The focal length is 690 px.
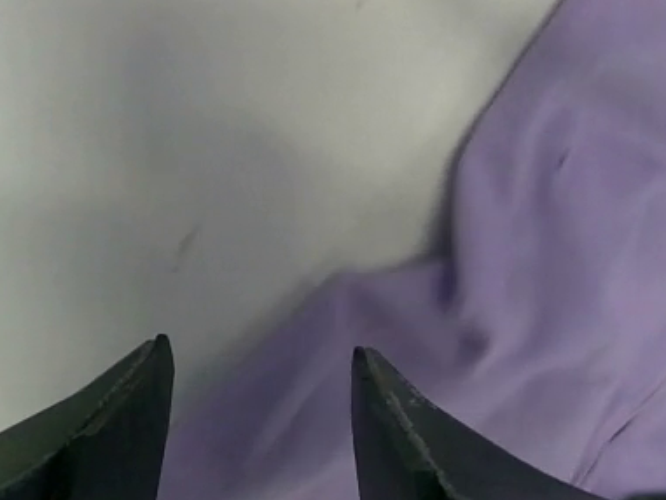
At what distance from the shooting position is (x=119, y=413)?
0.10 m

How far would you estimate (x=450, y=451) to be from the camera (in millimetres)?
88

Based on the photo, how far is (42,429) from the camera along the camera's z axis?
91 millimetres

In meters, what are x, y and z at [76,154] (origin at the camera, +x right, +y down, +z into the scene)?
(-0.053, -0.020, 0.140)

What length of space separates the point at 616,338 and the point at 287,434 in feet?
0.37

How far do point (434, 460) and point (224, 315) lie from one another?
3.65 inches

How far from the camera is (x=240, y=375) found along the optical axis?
176 millimetres

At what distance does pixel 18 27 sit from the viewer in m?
0.13

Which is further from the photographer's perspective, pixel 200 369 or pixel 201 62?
pixel 200 369

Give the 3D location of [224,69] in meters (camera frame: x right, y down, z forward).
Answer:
(-0.023, -0.038, 0.146)

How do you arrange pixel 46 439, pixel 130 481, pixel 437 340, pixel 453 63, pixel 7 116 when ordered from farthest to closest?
pixel 437 340, pixel 453 63, pixel 7 116, pixel 130 481, pixel 46 439

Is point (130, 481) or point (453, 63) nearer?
point (130, 481)

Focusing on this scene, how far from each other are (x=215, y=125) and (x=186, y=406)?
0.07m

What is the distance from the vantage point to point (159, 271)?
157 mm

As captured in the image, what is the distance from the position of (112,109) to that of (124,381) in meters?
0.06

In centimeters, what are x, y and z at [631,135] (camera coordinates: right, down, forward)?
(8.3, -3.2, 19.7)

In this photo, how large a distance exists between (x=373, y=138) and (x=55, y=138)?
0.237ft

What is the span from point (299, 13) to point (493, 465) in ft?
0.34

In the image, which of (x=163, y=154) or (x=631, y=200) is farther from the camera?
(x=631, y=200)

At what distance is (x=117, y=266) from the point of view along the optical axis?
152 millimetres

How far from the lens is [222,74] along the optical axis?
0.15m

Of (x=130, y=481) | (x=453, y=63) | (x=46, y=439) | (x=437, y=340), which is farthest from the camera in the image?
(x=437, y=340)

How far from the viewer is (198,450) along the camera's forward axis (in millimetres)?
180
